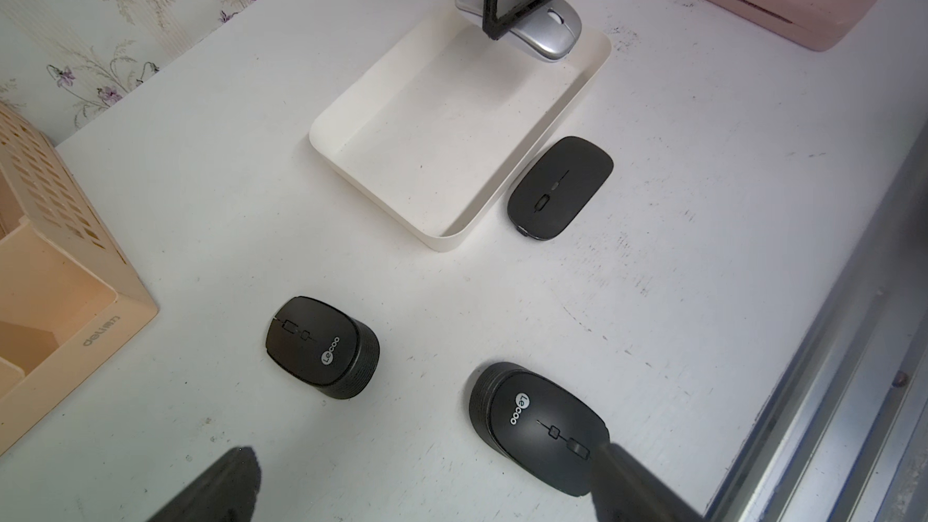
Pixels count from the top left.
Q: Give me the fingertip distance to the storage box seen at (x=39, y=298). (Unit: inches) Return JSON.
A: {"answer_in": 15.1}
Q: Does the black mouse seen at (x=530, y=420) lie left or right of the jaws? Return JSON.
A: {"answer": "right"}
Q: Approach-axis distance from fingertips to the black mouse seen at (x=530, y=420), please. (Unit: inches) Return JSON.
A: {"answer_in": 4.1}
